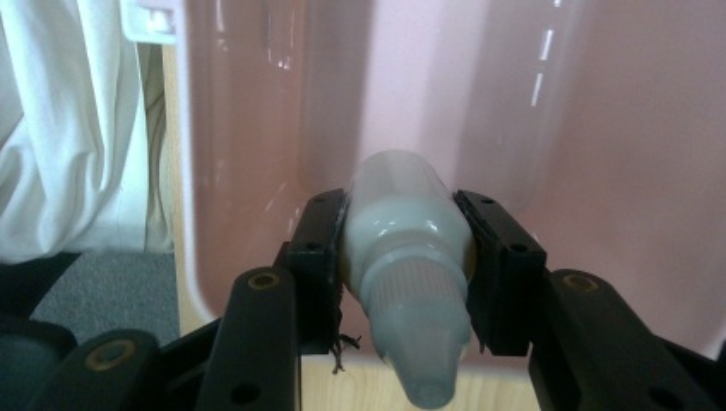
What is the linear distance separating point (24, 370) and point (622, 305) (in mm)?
367

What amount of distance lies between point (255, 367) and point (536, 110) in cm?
20.5

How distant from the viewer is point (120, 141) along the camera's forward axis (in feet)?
0.796

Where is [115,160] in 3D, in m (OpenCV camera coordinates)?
(-0.165, -0.030, 0.247)

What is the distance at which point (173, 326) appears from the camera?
1001 mm

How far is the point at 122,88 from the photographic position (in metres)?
0.229

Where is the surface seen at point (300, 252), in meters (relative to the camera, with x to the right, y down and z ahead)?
(-0.013, 0.010, 0.075)

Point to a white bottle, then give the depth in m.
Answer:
[410, 257], 0.074 m

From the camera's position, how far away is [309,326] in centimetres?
7.8

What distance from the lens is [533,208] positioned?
22.6 centimetres

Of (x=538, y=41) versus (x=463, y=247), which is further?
(x=538, y=41)

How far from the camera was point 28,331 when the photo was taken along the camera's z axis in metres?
0.266

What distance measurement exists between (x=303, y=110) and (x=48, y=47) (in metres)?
0.143

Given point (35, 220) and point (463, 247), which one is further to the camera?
point (35, 220)

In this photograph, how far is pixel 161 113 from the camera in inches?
9.85

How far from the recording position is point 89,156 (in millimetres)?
237

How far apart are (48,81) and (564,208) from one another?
0.984ft

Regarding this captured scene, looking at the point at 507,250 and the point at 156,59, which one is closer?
the point at 507,250
